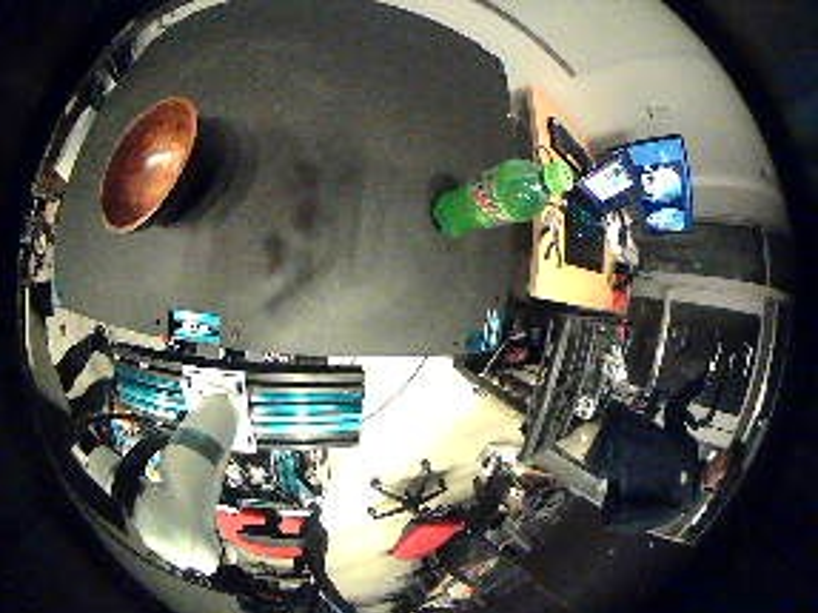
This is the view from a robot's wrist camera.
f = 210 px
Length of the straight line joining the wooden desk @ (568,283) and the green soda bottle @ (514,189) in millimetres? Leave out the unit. 550
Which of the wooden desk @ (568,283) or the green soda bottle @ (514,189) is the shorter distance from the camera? green soda bottle
